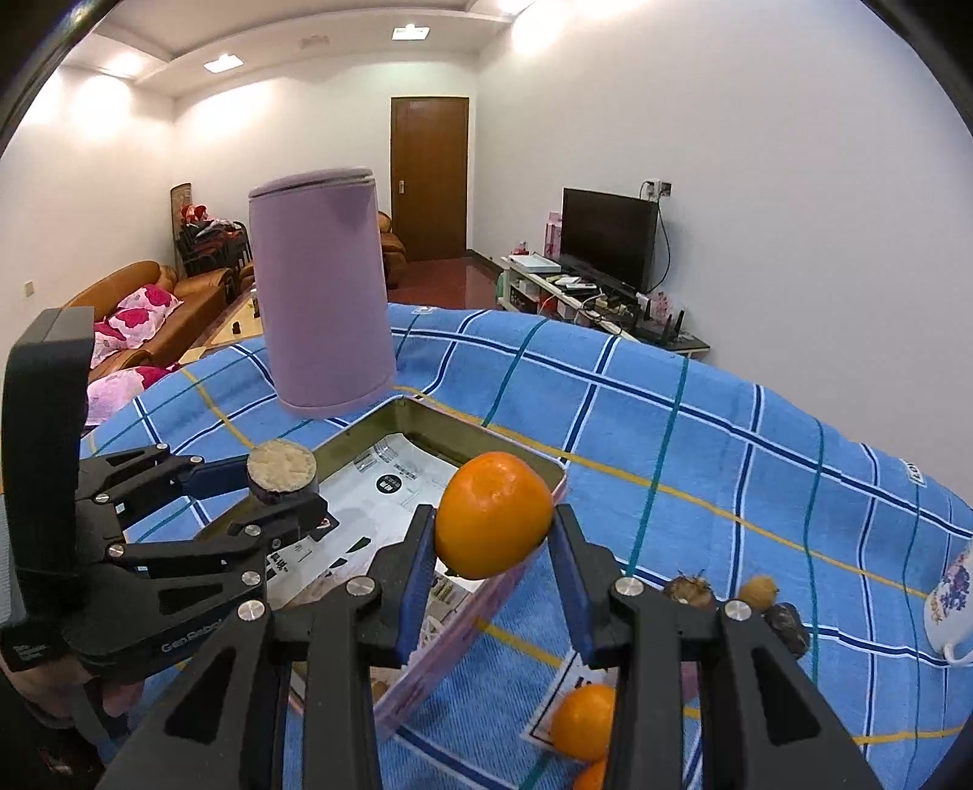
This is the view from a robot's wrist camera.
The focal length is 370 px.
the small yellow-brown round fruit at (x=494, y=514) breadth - 38 millimeters
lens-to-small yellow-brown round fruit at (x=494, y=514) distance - 100 millimeters
